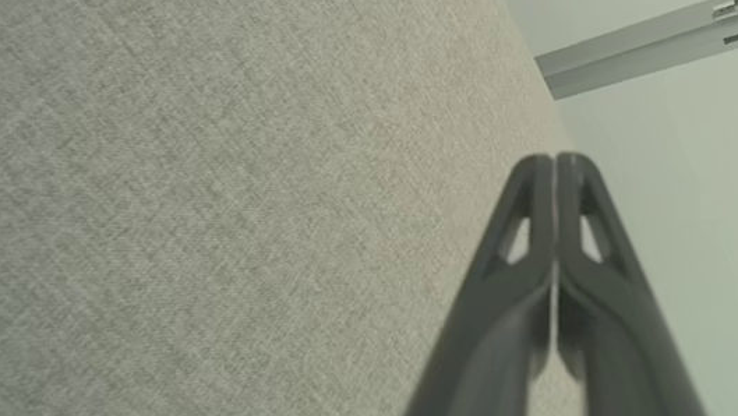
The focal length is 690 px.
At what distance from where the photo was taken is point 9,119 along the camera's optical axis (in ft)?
0.539

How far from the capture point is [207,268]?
196 mm

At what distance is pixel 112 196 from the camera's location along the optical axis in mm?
179

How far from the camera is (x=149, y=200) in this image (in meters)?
0.186

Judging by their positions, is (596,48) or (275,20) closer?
(275,20)

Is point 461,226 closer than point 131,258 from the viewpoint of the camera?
No

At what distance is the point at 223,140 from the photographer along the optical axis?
0.206 meters

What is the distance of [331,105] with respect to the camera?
245 mm

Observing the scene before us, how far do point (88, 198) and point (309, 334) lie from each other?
0.075m

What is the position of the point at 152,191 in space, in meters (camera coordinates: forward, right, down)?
(0.187, -0.053, -0.005)

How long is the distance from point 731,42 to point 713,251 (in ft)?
1.089

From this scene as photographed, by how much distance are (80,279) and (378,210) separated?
0.353 feet

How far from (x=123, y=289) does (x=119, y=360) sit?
0.053 ft

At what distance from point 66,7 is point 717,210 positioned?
86.5cm

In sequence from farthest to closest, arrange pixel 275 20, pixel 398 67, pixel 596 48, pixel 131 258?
pixel 596 48 → pixel 398 67 → pixel 275 20 → pixel 131 258

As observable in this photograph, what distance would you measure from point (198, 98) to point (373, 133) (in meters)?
0.075

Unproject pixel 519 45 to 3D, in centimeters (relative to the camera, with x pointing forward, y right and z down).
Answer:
(42.6, 9.6, -10.6)

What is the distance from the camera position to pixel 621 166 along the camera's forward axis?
857 mm

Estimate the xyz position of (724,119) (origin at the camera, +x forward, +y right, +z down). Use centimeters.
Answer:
(76.1, 43.4, -10.6)

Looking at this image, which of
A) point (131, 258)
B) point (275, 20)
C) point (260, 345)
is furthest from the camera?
point (275, 20)

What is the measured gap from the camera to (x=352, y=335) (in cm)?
23.2

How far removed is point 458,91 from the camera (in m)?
0.324
